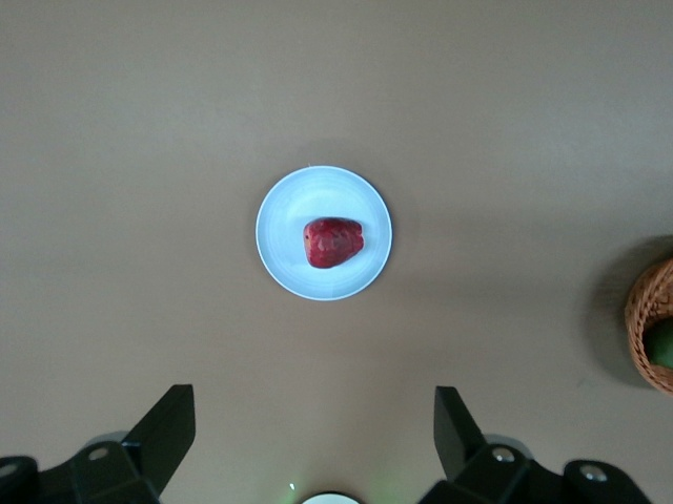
Q: Test: the plate at (311, 193) width greater than 6 inches?
A: yes
Q: How wide do my fingers need to spread to hold the apple at (332, 238)?
A: 3.3 inches
Q: How far away does the plate at (311, 193) sit from the point where this was shot?
A: 23.7 inches
Q: what depth is the apple at (332, 238) at
A: 21.6 inches
